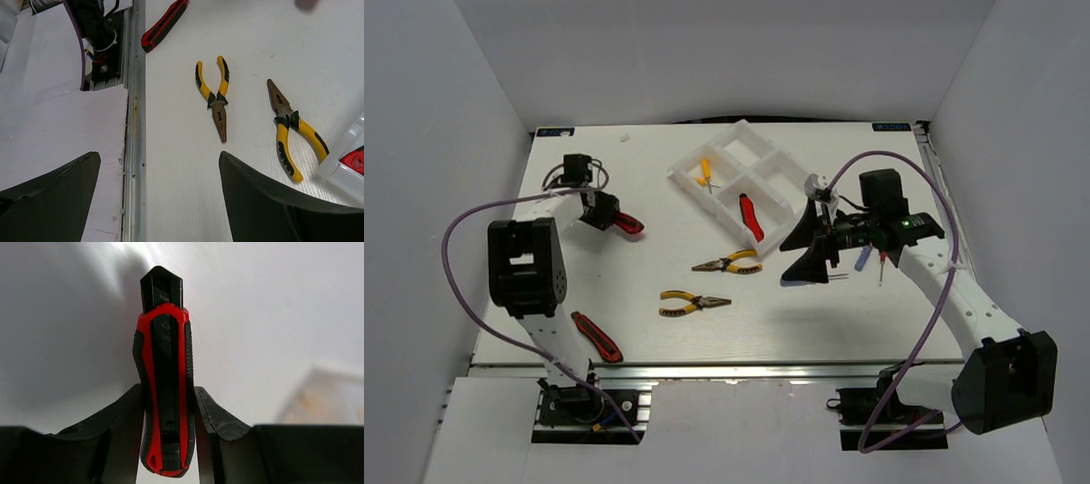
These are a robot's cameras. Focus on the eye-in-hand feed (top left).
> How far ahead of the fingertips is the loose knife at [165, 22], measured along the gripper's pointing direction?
Roughly 419 mm ahead of the tips.
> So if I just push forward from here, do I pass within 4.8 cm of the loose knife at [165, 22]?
No.
